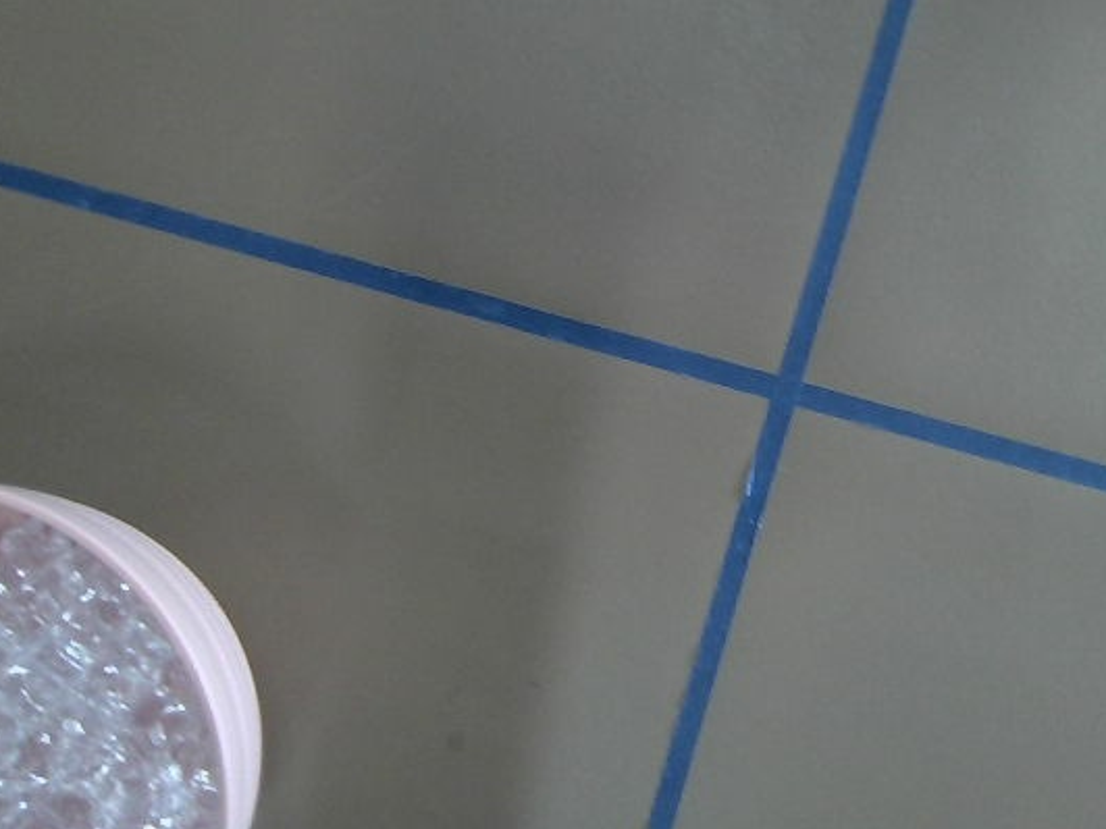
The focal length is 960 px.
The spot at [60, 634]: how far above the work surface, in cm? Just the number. 4.7
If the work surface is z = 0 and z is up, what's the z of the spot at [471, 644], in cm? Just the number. 0.0
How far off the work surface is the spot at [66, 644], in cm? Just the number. 4.8
